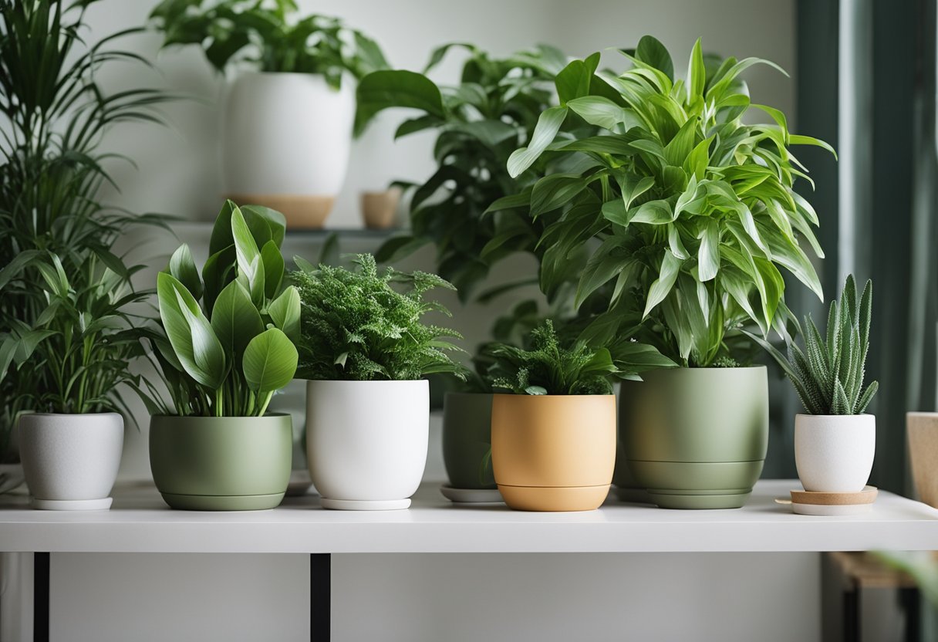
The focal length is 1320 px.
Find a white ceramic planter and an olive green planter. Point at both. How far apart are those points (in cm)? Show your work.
White ceramic planter: pixel (288, 143), depth ≈ 193.6 cm
Olive green planter: pixel (696, 434), depth ≈ 160.5 cm
Difference in the image plane ≈ 67.3 cm
Depth difference = 193.6 − 160.5 = 33.1 cm
Distance = √(difference in the image plane² + depth difference²) = √(67.3² + 33.1²) = 75.0 cm
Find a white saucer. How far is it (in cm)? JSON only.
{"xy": [365, 504], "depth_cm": 158.4}
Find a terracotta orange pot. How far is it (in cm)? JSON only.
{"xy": [554, 450], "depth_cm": 156.6}
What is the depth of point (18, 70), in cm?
179.5
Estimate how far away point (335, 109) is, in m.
1.964
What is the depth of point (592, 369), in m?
1.582
